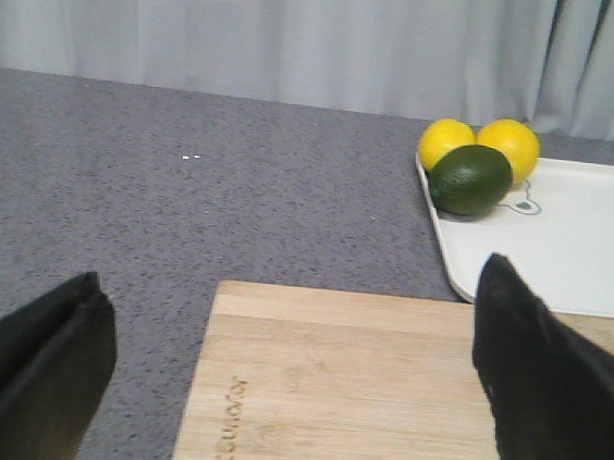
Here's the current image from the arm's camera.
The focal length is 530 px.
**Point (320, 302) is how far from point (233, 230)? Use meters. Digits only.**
0.125

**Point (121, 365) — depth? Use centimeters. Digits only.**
33.9

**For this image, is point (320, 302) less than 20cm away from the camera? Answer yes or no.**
No

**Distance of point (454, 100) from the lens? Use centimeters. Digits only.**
70.0

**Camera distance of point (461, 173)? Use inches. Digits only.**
19.1

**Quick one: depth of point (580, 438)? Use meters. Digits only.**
0.075

